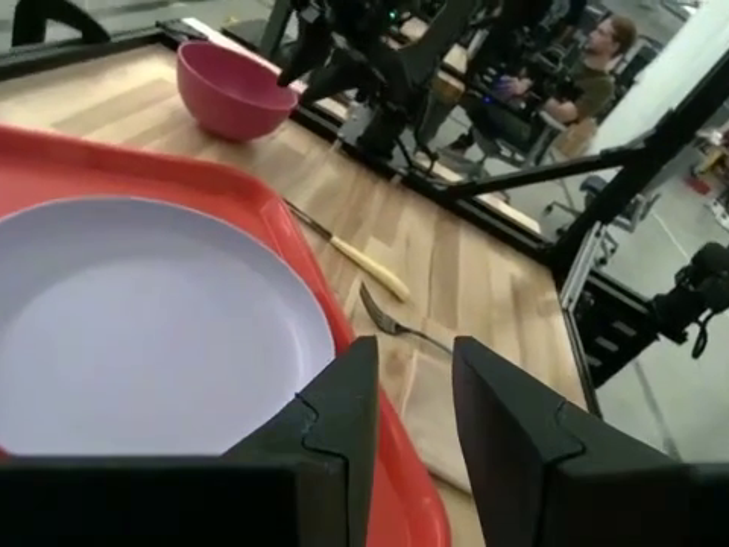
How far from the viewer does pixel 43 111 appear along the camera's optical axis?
0.50 metres

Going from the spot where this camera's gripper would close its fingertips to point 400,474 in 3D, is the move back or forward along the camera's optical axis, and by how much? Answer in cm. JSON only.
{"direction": "forward", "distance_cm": 25.8}

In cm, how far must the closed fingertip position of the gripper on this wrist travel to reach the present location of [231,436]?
25.5

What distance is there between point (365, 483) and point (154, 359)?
30.3cm

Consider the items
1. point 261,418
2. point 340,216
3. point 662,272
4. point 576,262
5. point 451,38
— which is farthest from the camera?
point 662,272

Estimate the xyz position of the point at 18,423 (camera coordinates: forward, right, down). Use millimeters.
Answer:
(265, -185, 80)

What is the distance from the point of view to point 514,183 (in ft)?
2.55

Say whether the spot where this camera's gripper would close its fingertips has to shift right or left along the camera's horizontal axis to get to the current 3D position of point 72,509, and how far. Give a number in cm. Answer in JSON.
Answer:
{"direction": "left", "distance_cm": 3.4}

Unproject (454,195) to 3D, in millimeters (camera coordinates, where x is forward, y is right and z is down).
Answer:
(810, 149, -129)

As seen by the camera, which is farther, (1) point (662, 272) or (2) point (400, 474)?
(1) point (662, 272)

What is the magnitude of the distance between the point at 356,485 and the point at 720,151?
5.52 meters

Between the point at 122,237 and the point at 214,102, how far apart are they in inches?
9.16

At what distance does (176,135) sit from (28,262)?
294mm

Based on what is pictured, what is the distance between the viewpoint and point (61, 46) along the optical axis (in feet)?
1.90

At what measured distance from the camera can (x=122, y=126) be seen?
21.72 inches

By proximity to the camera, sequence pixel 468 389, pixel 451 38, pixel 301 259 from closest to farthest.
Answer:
pixel 468 389
pixel 301 259
pixel 451 38

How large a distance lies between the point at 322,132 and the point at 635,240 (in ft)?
11.89

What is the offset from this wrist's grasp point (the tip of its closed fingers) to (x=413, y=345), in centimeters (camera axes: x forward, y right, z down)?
(39.9, 3.8, 5.5)

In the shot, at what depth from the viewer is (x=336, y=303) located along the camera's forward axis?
18.32 inches

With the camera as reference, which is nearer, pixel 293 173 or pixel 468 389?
pixel 468 389

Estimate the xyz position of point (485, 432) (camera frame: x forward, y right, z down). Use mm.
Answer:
(82, 20, 27)

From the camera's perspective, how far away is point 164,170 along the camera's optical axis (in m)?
0.51

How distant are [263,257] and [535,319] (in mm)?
411

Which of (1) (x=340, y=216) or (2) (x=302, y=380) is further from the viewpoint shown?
(1) (x=340, y=216)

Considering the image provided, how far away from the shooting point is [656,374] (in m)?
2.90

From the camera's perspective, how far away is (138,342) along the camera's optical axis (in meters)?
0.35

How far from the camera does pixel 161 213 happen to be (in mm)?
421
